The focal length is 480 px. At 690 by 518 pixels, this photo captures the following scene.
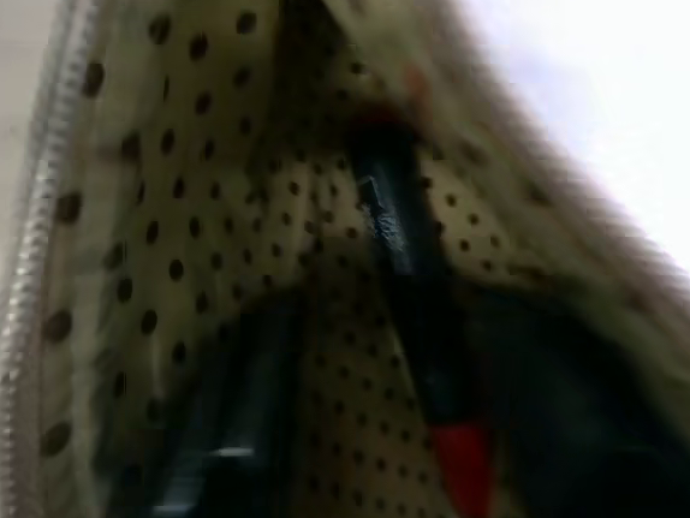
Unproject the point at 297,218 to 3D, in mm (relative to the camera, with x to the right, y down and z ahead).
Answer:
(-11, -10, 115)

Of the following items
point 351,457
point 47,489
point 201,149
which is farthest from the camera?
point 351,457

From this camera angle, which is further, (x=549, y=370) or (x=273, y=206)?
(x=273, y=206)

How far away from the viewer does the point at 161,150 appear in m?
0.073

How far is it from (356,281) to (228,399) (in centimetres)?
6.2

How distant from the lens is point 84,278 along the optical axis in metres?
0.067

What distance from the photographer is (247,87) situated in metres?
0.088

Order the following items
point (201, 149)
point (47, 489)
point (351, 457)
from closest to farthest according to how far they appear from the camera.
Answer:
point (47, 489) < point (201, 149) < point (351, 457)

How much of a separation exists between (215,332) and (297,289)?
32 millimetres

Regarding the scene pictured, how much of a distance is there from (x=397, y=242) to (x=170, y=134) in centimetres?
6.0

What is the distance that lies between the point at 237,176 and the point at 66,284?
0.132ft

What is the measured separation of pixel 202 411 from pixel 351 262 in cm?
6.6

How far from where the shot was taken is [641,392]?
6.1 cm

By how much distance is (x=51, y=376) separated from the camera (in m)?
0.062

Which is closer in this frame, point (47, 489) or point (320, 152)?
point (47, 489)

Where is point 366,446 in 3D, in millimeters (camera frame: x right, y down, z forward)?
(5, 46, 116)

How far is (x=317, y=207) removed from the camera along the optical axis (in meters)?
0.118

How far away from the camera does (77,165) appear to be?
6.5cm

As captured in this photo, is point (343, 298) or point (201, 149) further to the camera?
point (343, 298)

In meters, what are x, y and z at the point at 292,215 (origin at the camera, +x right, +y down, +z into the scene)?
(-0.012, -0.010, 0.114)

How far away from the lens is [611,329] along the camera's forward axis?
2.67 inches

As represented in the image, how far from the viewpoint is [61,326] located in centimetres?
6.2

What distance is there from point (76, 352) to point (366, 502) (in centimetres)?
7.8
